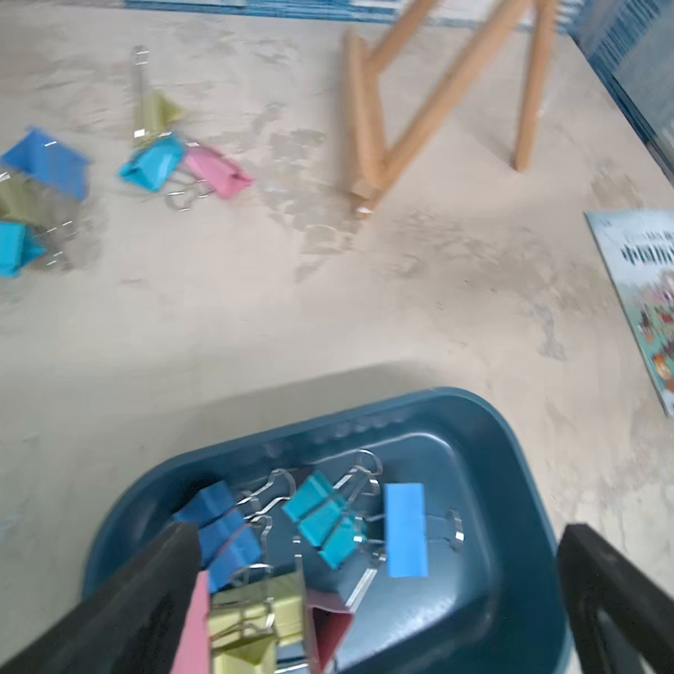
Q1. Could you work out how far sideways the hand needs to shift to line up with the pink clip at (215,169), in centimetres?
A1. It's 14.2 centimetres left.

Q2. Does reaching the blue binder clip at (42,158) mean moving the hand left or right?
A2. Hmm, left.

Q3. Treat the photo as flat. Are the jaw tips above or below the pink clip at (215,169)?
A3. The jaw tips appear below the pink clip at (215,169) in the photo.

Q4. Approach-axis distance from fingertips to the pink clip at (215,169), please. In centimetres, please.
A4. About 28.0 centimetres, forward only.

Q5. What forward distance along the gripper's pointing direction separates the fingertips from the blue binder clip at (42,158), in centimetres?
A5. Approximately 21.7 centimetres.

